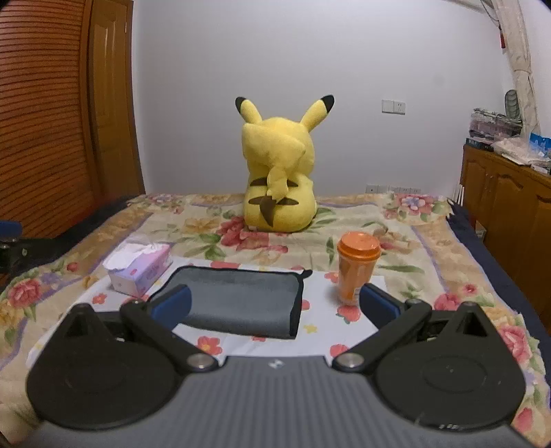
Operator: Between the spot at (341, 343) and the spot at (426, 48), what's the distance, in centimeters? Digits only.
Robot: 187.7
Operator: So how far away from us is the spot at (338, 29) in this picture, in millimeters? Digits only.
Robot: 1283
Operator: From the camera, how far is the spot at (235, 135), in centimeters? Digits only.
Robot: 172.2
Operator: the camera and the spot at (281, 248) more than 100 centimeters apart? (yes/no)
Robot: No
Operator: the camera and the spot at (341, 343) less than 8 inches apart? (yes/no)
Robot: No
